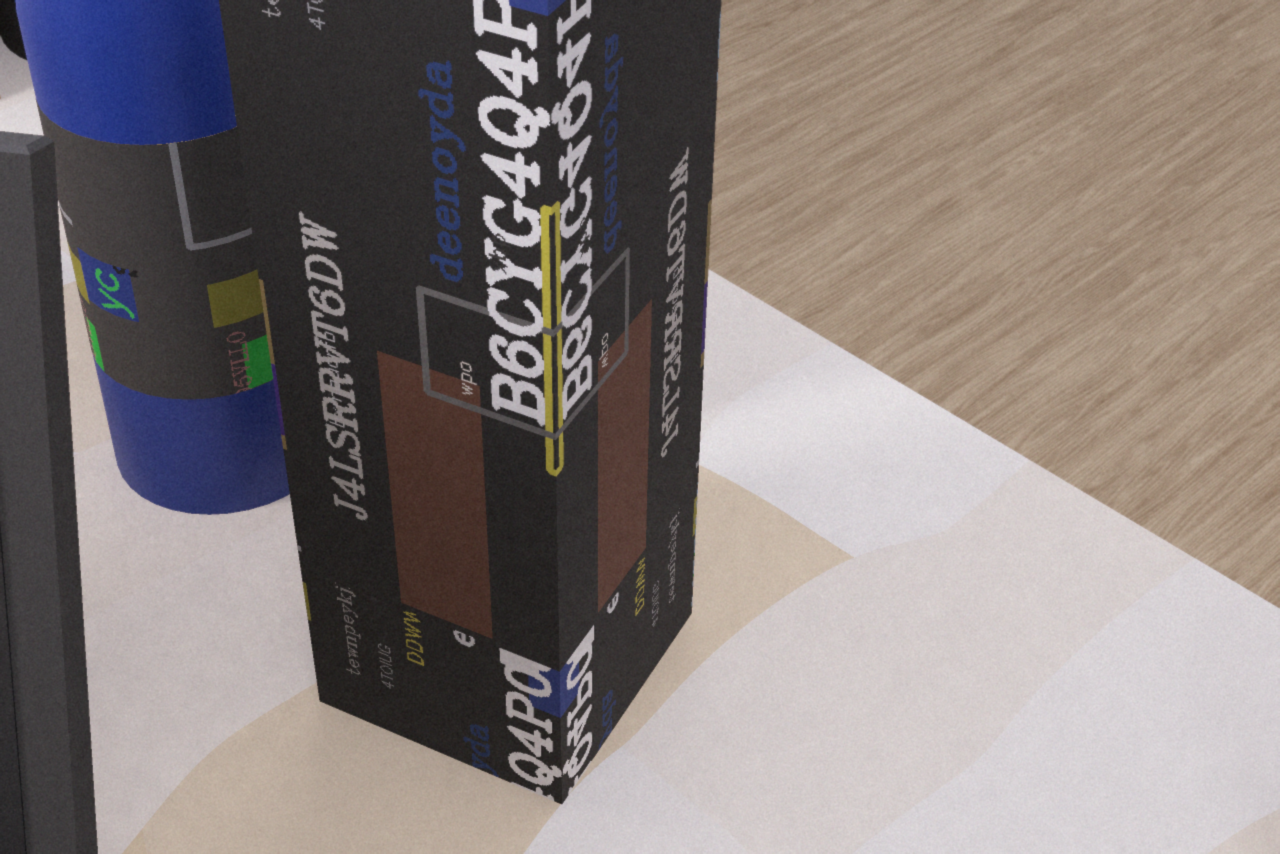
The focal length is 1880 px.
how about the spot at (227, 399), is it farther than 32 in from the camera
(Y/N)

N

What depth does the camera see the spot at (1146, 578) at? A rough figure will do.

~19 in

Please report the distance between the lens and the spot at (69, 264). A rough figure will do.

~23 in

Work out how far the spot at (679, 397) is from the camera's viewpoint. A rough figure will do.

~16 in

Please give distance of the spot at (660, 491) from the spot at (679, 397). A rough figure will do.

~1 in

